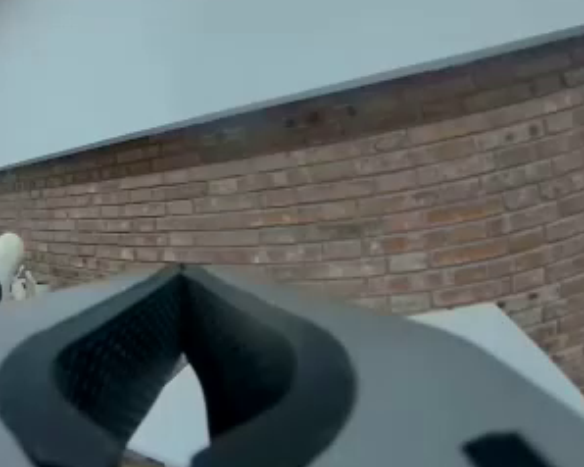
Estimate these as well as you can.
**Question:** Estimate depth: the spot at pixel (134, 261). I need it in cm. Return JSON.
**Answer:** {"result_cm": 109.8}

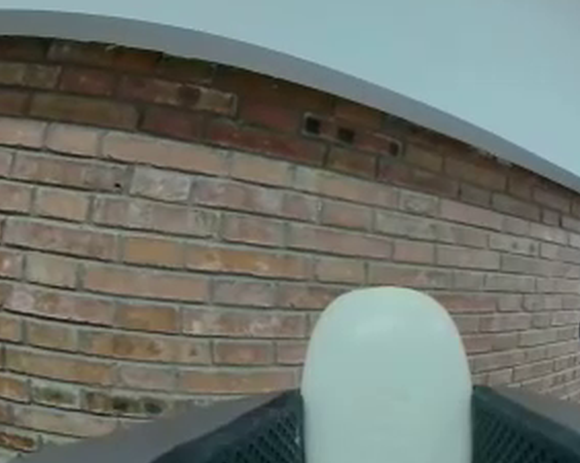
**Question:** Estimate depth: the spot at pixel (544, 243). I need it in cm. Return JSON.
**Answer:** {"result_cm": 77.1}

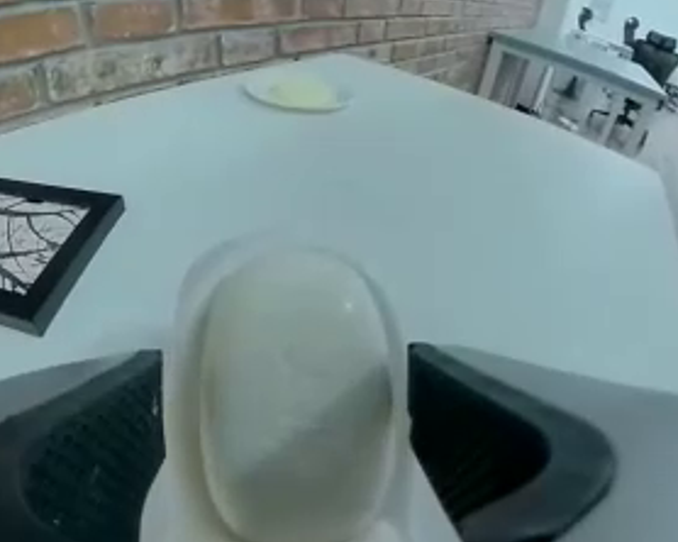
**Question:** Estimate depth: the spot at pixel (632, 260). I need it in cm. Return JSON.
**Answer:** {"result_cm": 28.3}

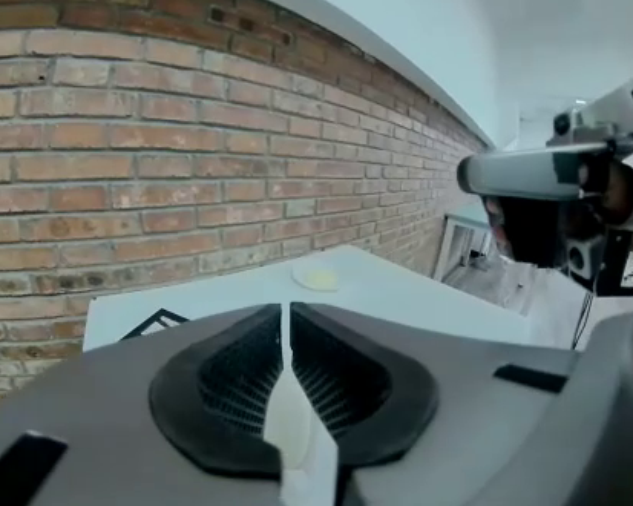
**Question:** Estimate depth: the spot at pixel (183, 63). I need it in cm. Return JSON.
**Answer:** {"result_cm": 30.9}

